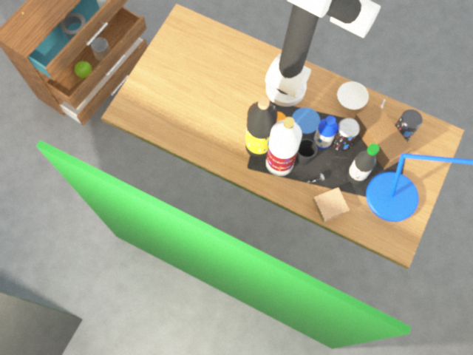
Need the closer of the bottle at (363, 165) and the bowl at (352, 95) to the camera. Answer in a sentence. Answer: Of the bottle at (363, 165) and the bowl at (352, 95), the lower depth value goes to the bottle.
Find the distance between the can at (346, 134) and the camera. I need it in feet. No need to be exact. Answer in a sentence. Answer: Relative to the camera, the can at (346, 134) sits at a depth of 5 feet.
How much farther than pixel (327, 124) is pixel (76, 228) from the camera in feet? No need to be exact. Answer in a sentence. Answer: The camera's distance to pixel (76, 228) is greater than its distance to pixel (327, 124) by 3 feet.
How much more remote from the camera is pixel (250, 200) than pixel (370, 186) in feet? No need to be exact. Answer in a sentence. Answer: The distance from the camera to pixel (250, 200) exceeds that to pixel (370, 186) by 3 feet.
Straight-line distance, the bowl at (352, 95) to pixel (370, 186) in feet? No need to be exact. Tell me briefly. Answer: The bowl at (352, 95) and pixel (370, 186) are 1 foot apart.
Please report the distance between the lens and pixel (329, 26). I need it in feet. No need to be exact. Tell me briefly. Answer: The z-distance from the camera to pixel (329, 26) is 10 feet.
